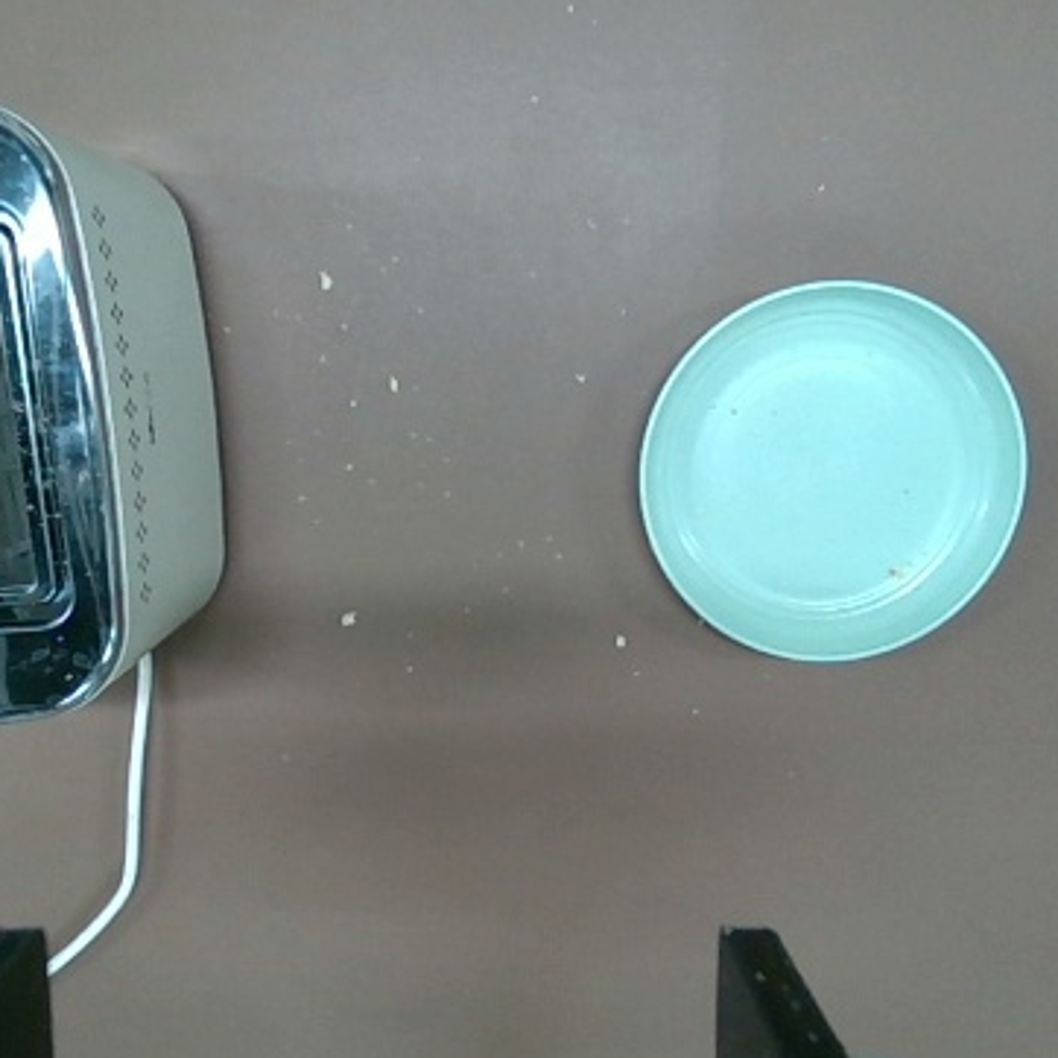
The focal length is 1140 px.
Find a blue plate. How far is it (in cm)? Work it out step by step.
Position in the image: (837, 439)
Endpoints: (641, 470), (1024, 470)
Size in the image = 1024 - 641 = 383 px
True size ≈ 19.7 cm
Distance = focal length * true size / size in the image = 1140 * 19.7 / 383 = 58.6 cm
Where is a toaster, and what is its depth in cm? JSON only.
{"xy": [24, 264], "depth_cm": 43.1}
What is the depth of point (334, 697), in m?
0.64
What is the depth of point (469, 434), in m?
0.61
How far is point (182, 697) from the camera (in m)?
0.65
